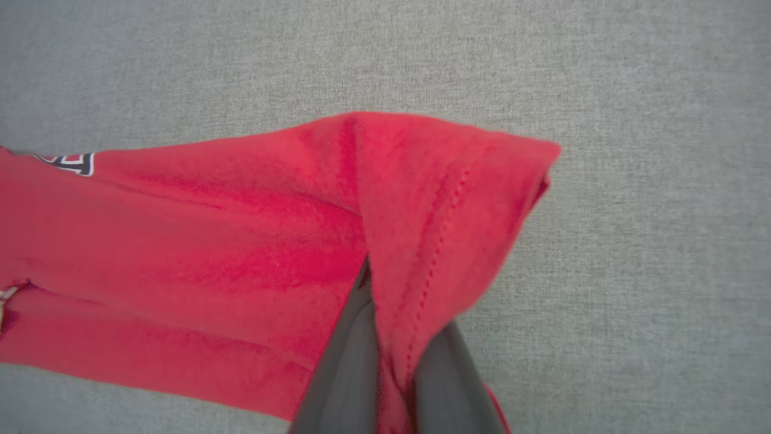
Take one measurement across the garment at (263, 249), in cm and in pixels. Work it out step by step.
Physical span: about 13.8 cm
Edge pixels: (240, 407), (282, 130)
Span in pixels = sqrt((282 - 240)^2 + (407 - 130)^2) = 280 px
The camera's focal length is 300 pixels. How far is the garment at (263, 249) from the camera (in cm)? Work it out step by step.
Depth = focal length * physical span / span in pixels = 300 * 13.8 / 280 = 14.8 cm
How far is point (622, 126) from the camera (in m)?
0.125
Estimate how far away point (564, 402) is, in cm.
11.9
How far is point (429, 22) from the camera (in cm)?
14.6
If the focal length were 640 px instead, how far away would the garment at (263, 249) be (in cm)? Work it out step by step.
Depth = focal length * physical span / span in pixels = 640 * 13.8 / 280 = 31.5 cm
